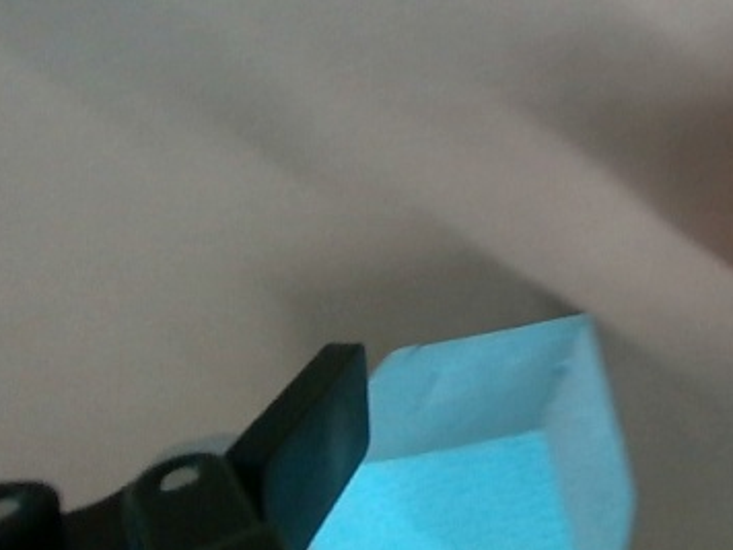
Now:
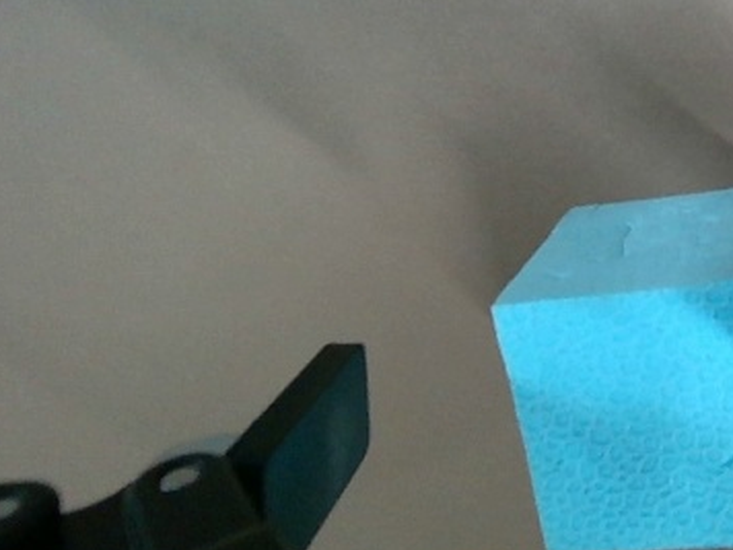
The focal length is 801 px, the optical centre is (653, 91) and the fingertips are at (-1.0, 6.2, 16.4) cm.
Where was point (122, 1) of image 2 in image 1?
out of view
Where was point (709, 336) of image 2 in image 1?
[490, 492]
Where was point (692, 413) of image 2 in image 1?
out of view
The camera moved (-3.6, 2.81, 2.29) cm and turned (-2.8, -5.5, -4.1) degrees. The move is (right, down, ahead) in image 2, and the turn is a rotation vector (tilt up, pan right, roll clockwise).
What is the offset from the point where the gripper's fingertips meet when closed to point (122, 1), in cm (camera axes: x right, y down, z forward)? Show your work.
Match in image 1: out of view, so can't triangulate
Depth ≈ 22.3 cm
Right of the camera ≈ -15.0 cm
Down from the camera ≈ -2.5 cm
Offset = (right, down, depth) − fingertips = (-15.0, -2.5, 22.3) − (-1.0, 6.2, 16.4) = (-14.0, -8.7, 5.9) cm
Would closing now pinch that exact spot? no
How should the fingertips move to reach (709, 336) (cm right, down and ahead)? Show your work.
Match in image 1: (490, 492)
Lens distortion: small
Corrected for the turn = (490, 492) rotated by (2.8, 5.5, 4.1) degrees = (546, 429)
Disparity in x = 546 − 709 = -163 px
Pixels from centre = 546 − 653 = -107 px
Depth = (focal length × move right − pixels from centre × move ahead) / disparity = (801 × (-3.6) − (-107) × 2.29) / (-163) = (-2883.6 − (-245.03)) / (-163) = -2638.57 / (-163) = 16.2 cm
Right of the camera = (x − centre x) × depth / focal length = (709 − 653) × 16.2 / 801 = 1.1 cm
Down from the camera = (y − centre y) × depth / focal length = (336 − 91) × 16.2 / 801 = 5.0 cm
Offset = (right, down, depth) − fingertips = (1.1, 5.0, 16.2) − (-1.0, 6.2, 16.4) = (2.1, -1.2, -0.2) cm
Would closing now pinch that exact spot? maybe
